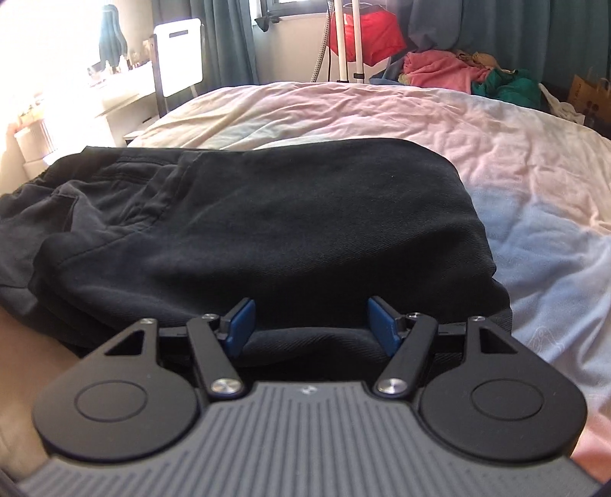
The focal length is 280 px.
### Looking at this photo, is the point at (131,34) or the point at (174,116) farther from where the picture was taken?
point at (131,34)

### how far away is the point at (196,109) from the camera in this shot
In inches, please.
20.4

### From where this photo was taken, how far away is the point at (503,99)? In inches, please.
33.3

